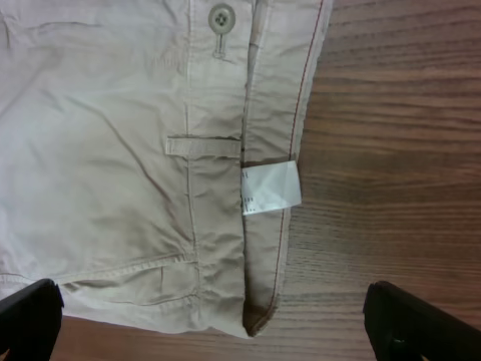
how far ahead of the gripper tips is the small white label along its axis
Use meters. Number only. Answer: 0.149
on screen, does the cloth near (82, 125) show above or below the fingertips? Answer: above
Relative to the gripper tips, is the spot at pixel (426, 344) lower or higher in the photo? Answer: lower
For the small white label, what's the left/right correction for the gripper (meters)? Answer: 0.042 to the right
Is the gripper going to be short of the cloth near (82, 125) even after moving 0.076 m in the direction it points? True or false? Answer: true
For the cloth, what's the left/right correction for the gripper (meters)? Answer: 0.108 to the left
